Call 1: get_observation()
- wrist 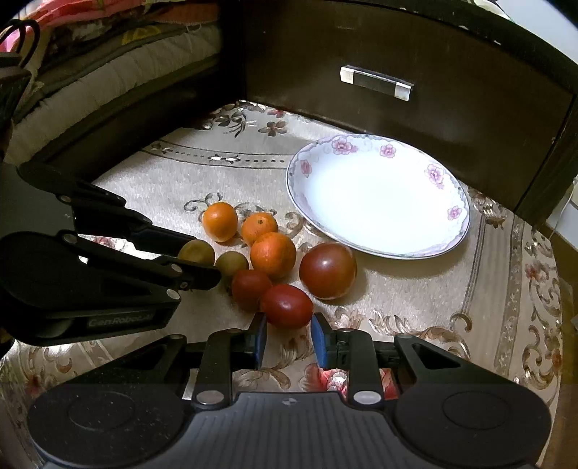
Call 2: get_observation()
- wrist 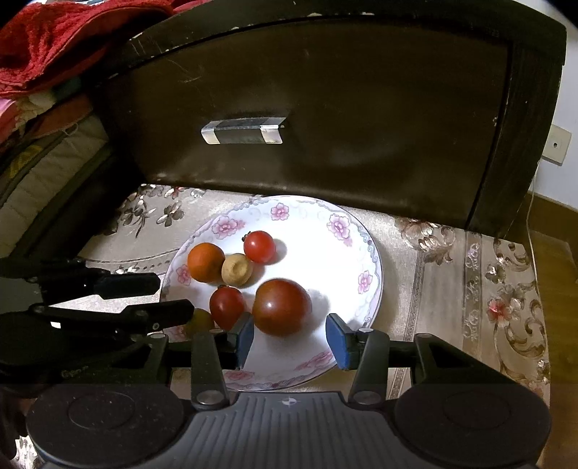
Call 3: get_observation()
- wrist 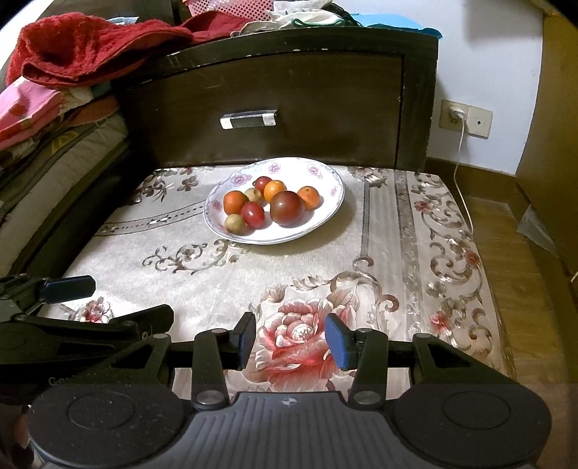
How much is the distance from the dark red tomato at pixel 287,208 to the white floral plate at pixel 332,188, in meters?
0.075
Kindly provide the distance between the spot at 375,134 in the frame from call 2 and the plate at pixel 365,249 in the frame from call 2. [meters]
0.095
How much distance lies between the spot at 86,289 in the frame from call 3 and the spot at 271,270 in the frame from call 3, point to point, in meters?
0.187
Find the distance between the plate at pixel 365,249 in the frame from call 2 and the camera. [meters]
0.202
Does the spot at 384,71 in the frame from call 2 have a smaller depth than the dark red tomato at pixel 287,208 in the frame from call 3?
yes
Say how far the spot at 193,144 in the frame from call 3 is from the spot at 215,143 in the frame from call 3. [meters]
0.046
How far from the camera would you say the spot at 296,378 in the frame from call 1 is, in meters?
0.161
